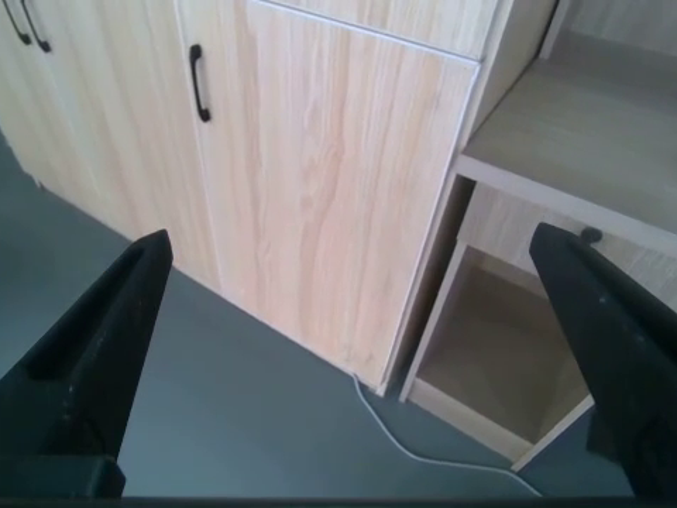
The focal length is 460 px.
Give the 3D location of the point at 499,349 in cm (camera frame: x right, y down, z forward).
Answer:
(34.1, 20.4, 100.8)

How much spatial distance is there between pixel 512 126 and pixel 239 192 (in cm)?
44.7

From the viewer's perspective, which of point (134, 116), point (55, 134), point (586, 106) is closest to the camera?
point (586, 106)

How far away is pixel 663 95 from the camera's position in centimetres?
67.9

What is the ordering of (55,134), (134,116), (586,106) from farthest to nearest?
(55,134)
(134,116)
(586,106)

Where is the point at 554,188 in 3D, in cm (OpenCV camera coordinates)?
(23.7, -7.2, 53.0)

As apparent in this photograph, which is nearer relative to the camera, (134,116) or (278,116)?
(278,116)

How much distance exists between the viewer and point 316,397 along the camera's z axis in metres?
1.025

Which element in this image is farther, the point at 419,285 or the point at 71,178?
the point at 71,178

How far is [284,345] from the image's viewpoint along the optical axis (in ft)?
3.608

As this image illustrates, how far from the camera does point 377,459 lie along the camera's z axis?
3.134ft

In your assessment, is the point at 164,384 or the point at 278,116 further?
the point at 164,384

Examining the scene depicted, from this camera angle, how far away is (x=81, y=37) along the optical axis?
78.1 centimetres

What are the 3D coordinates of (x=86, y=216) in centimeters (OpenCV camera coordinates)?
(-73.2, -10.8, 130.0)

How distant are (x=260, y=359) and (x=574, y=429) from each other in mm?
701

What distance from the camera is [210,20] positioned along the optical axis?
61.8 centimetres

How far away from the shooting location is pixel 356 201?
68.7 cm

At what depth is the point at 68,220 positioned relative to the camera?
50.62 inches

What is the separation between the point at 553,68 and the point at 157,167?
0.708 m

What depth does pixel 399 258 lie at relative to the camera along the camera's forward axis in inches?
28.07

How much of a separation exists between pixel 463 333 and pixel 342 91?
637mm

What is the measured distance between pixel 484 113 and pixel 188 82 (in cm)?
44.0

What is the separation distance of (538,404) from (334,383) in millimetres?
416
